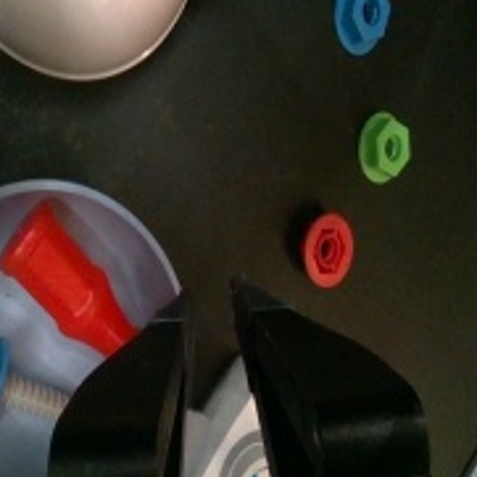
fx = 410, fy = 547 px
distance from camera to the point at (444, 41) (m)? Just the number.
0.335
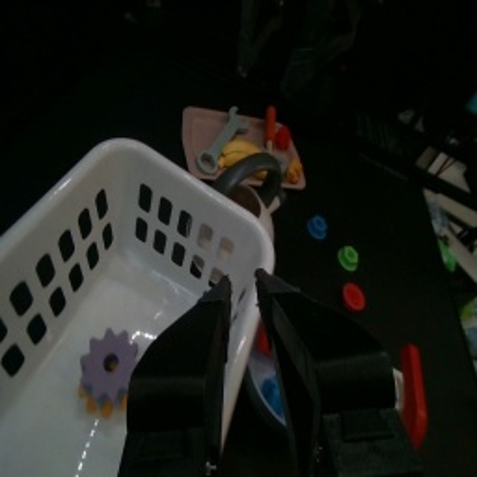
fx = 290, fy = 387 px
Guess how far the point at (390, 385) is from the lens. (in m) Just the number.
0.071
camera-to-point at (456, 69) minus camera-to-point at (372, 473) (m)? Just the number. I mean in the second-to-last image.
0.269
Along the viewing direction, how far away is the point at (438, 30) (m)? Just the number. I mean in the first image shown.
0.332
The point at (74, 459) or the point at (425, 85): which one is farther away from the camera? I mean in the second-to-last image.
point at (425, 85)
